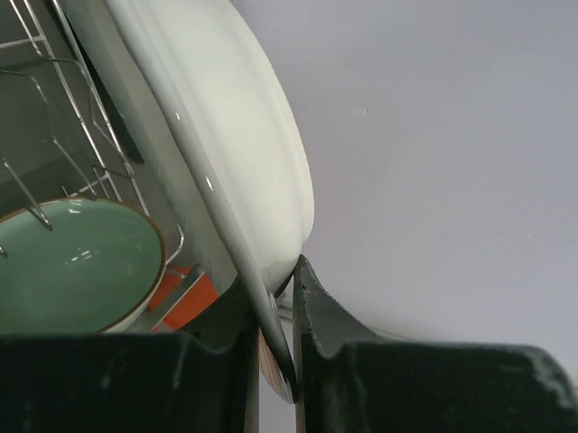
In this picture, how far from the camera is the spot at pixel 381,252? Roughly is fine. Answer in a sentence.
That's 564 millimeters.
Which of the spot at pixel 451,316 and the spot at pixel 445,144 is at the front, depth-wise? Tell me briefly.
Should be the spot at pixel 445,144.
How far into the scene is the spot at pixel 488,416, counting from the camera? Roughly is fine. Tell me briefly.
About 29 millimeters from the camera.
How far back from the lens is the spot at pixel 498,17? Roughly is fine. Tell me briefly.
Close to 334 millimeters.
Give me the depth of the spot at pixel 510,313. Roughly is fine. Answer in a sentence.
I'd estimate 522 millimeters.
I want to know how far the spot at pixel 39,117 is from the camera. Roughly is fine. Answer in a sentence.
I'd say 271 millimeters.
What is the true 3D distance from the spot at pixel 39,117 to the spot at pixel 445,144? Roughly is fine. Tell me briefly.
Best guess: 411 millimeters.
